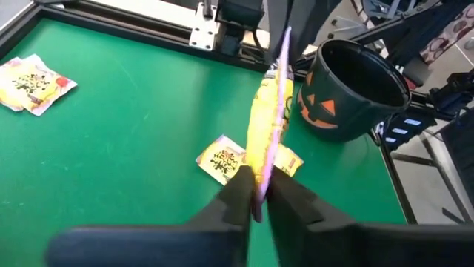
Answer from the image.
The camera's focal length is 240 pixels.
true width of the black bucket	7.7 inches
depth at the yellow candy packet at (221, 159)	15.1 inches
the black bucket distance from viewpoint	15.7 inches
